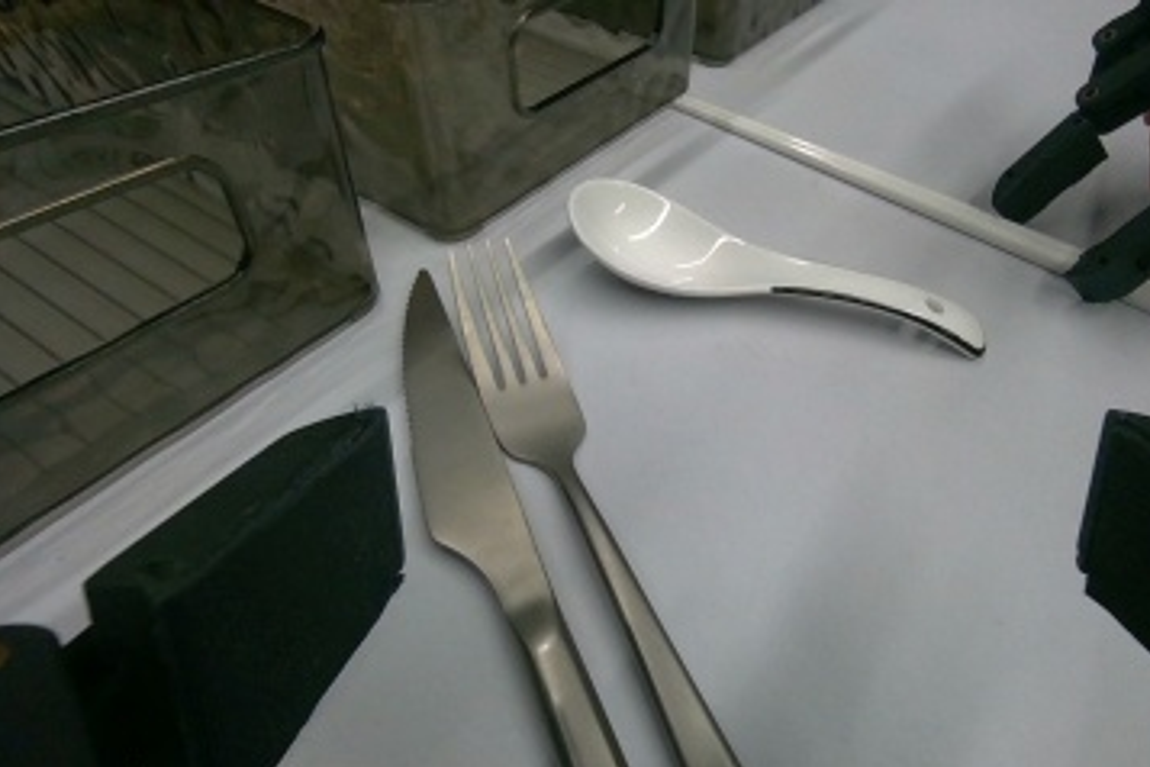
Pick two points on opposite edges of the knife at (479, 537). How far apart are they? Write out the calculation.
Physical size ≈ 1.8 cm
Edge pixels: (448, 550), (523, 520)
Apparent size = sqrt((523 - 448)^2 + (550 - 520)^2) = 81 px
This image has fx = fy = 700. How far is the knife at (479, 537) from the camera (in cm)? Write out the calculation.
Depth = focal length * physical size / apparent size = 700 * 1.8 / 81 = 15.6 cm
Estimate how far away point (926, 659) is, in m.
0.152
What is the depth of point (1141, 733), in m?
0.146
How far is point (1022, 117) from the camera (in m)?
0.331
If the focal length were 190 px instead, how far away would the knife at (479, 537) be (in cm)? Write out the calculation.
Depth = focal length * physical size / apparent size = 190 * 1.8 / 81 = 4.2 cm
